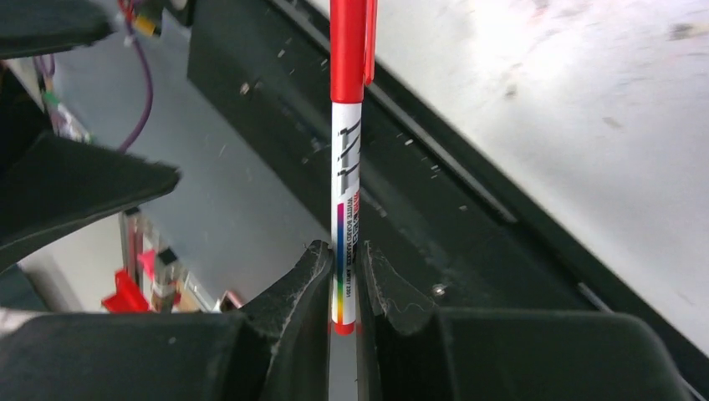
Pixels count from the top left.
So is the red-capped marker at x=348, y=159 further from the camera than 9 centimetres, would you say? True or false? Answer: true
From where the camera is, is pixel x=196, y=196 the more distant one compared to pixel x=394, y=291? True or false? Answer: true
Pick the nearer of pixel x=691, y=100 and pixel x=517, y=165. Tell me briefly. Answer: Pixel x=691, y=100 and pixel x=517, y=165 differ in depth, and the closer of them is pixel x=691, y=100.
What is the direct line distance between pixel x=196, y=196 and the red-capped marker at x=348, y=159? Roughly is fine. Tell me briefly. Answer: The real-world distance between pixel x=196, y=196 and the red-capped marker at x=348, y=159 is approximately 42 centimetres.
Is the gap between the camera and pixel x=478, y=71 smaller than 43 centimetres? True or false? Answer: true
Which of pixel x=53, y=85 and pixel x=624, y=34 is the camera farther from? Tell me briefly. Answer: Checking pixel x=53, y=85 against pixel x=624, y=34, the farther from the camera turns out to be pixel x=53, y=85.
Pixel x=517, y=165 and pixel x=691, y=100: distance? Roughly is fine. Tell me briefly. Answer: The vector from pixel x=517, y=165 to pixel x=691, y=100 has a length of 8 centimetres.
